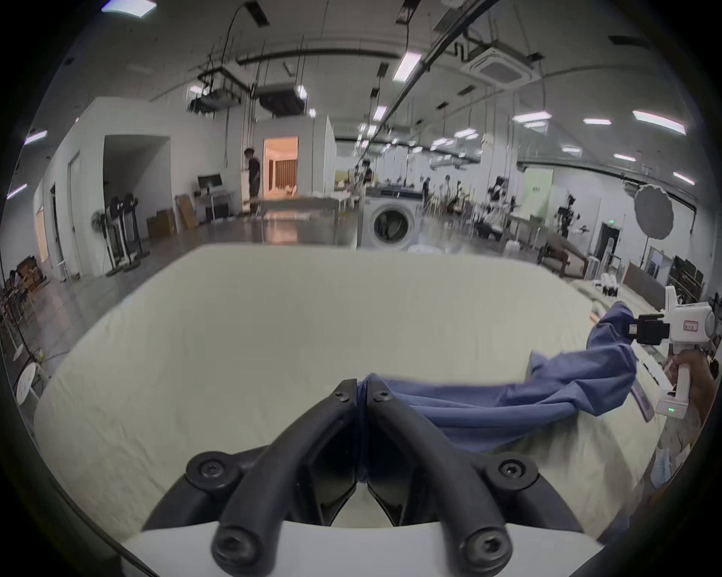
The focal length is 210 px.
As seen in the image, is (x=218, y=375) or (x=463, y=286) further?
(x=463, y=286)

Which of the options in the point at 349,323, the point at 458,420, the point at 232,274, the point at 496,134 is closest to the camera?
the point at 458,420

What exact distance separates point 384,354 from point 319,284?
0.32 m

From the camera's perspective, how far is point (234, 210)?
5.39 m

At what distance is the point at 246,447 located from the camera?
0.20 m

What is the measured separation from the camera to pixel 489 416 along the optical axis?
161mm

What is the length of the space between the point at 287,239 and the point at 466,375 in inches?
130.26

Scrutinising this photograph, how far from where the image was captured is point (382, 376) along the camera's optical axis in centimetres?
34.2

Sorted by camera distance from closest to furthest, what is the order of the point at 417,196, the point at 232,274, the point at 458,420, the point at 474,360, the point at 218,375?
the point at 458,420, the point at 218,375, the point at 474,360, the point at 232,274, the point at 417,196

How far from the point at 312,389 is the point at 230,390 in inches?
5.43

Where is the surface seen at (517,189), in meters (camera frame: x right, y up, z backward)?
(5.364, 3.448, -5.538)

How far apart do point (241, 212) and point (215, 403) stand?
6.67 metres

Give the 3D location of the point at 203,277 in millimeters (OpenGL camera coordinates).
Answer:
(-548, 39, -606)

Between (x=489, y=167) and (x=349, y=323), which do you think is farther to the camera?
(x=489, y=167)

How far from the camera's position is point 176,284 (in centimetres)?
54.0

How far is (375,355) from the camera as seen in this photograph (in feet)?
1.27

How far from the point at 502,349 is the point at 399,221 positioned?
190.3 centimetres

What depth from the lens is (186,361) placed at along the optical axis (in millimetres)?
303

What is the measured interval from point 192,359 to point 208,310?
0.18 m

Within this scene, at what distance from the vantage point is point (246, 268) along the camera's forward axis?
27.45 inches

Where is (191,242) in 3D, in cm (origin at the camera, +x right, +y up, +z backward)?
(-307.8, 84.4, -300.3)

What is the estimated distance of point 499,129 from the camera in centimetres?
471.4

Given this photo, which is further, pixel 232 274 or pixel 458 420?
pixel 232 274
